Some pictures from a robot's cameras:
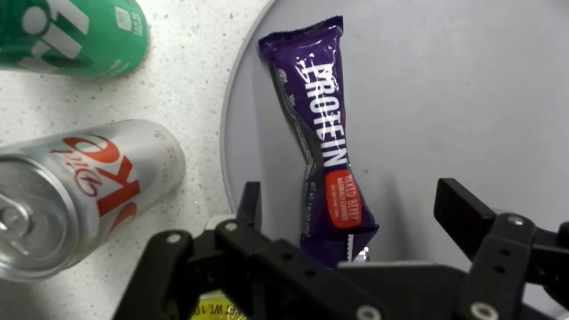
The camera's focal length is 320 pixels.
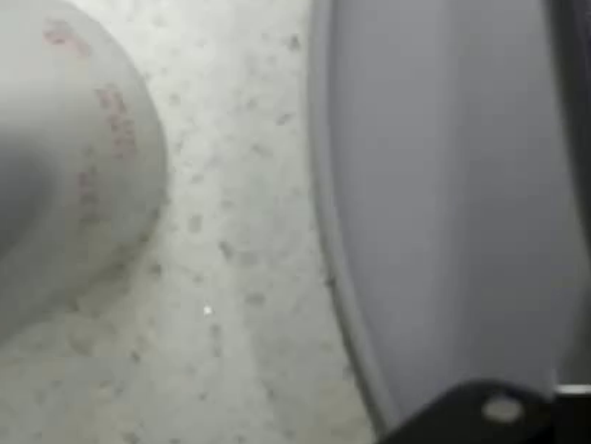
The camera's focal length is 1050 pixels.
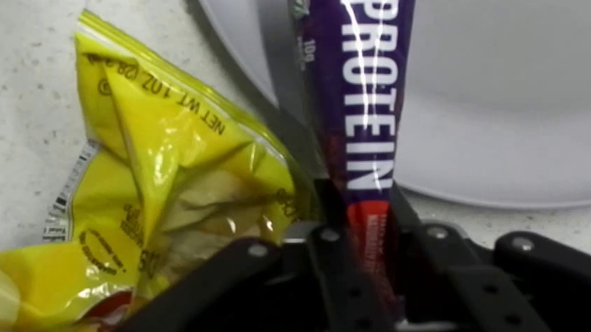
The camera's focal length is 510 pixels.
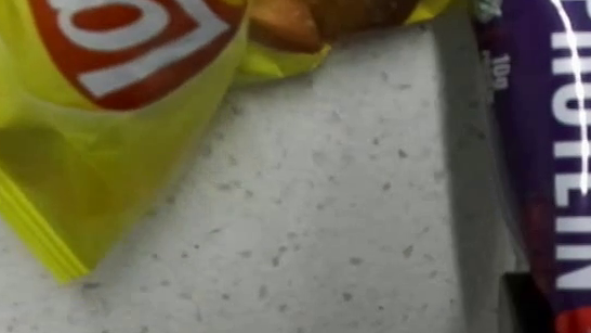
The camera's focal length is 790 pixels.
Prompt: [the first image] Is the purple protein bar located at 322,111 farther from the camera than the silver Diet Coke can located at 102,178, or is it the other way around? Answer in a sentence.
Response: It would be the purple protein bar.

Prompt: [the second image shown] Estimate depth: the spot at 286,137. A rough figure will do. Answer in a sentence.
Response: I'd say 19 centimetres.

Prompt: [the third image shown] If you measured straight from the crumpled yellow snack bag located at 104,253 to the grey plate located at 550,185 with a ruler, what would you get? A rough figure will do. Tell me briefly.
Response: Looks like 17 centimetres.

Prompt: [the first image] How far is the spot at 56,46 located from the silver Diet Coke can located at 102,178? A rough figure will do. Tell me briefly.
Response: Around 6 centimetres, point to point.

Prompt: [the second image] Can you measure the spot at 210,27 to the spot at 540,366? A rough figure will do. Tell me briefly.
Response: approx 8 centimetres

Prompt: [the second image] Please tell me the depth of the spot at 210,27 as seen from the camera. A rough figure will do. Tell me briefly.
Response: Close to 19 centimetres.

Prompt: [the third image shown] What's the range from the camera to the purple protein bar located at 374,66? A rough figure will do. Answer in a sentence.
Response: Its depth is about 14 centimetres.

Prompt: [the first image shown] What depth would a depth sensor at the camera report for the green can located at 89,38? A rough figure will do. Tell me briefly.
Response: 15 centimetres, roughly.

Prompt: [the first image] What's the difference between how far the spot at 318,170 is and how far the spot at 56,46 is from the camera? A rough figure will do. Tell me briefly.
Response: By about 5 centimetres.

